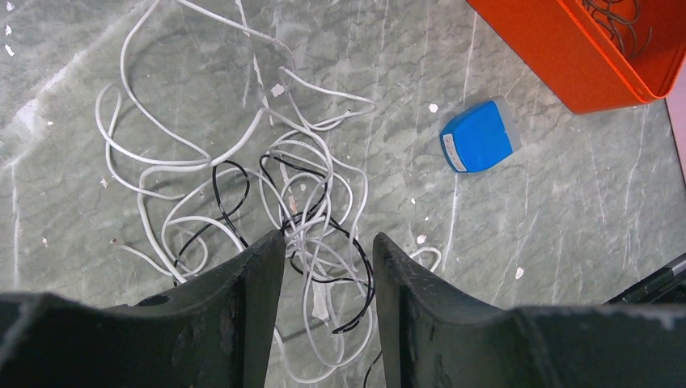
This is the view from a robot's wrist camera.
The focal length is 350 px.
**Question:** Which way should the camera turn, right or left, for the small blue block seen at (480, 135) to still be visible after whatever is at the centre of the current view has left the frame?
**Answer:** right

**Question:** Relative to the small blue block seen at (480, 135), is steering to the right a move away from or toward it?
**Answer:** toward

